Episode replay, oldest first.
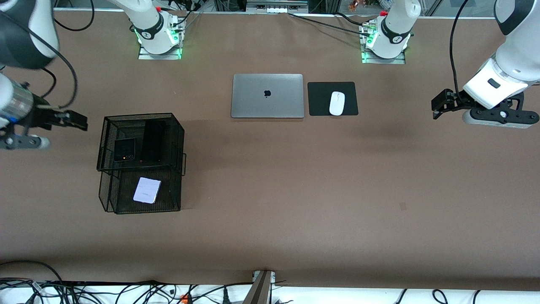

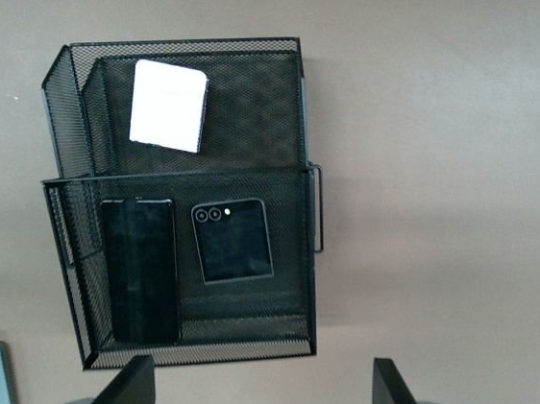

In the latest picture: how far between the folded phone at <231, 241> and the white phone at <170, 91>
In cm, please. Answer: Somewhere around 19.9 centimetres.
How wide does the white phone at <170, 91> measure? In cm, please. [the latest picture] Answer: I'd estimate 8.5 centimetres.
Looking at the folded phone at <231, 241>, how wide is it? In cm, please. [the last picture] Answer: About 9.4 centimetres across.
